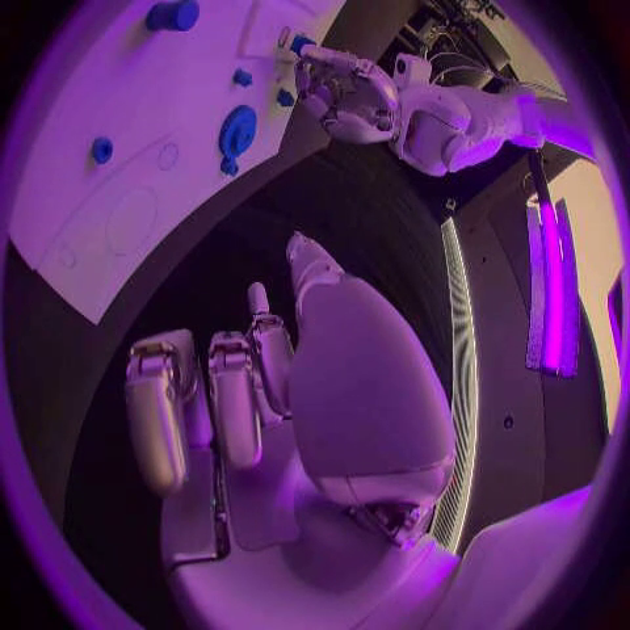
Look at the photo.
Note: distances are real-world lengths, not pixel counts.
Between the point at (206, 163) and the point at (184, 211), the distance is 60 millimetres.
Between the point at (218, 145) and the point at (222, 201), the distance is 118 millimetres.
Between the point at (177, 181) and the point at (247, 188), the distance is 204 millimetres.
